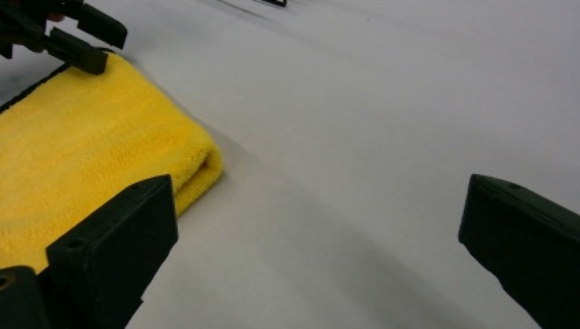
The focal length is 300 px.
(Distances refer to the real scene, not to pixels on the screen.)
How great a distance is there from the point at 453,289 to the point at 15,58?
482mm

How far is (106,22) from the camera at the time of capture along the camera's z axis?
0.914 feet

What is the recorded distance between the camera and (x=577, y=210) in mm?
141

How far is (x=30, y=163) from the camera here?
0.206 m

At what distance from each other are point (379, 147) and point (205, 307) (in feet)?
0.430

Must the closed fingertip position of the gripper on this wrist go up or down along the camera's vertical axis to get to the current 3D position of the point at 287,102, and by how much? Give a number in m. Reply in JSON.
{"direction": "up", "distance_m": 0.053}

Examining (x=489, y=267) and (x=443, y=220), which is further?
(x=443, y=220)

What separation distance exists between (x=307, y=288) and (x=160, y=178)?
0.089 metres

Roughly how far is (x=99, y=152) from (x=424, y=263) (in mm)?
207

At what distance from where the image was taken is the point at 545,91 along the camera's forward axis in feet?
0.615

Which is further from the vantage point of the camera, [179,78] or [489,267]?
[179,78]

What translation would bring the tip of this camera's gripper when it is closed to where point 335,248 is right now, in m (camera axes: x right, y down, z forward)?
(0.015, 0.036, 0.038)

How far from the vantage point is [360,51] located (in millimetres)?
244

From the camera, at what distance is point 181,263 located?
6.27 inches

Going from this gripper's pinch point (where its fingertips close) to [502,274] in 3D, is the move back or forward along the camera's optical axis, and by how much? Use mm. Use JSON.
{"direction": "back", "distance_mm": 36}

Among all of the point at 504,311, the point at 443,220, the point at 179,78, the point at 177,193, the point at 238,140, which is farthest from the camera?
the point at 179,78

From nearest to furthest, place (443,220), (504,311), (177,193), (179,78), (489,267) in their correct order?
(489,267), (504,311), (443,220), (177,193), (179,78)

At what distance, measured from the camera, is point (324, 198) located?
16.8 cm

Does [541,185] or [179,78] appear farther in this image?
[179,78]

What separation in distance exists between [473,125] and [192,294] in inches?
7.38

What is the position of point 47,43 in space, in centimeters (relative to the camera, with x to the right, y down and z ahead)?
(-19.4, -9.7, 23.6)

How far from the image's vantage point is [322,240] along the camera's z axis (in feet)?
0.505

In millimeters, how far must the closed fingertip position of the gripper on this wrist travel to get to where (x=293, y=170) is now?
72

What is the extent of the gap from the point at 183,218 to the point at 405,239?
0.124m

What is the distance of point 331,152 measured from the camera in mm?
187

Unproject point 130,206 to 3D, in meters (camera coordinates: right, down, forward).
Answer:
(-0.040, 0.010, 0.074)

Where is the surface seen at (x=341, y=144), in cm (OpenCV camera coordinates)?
(3.3, -1.3, 18.9)
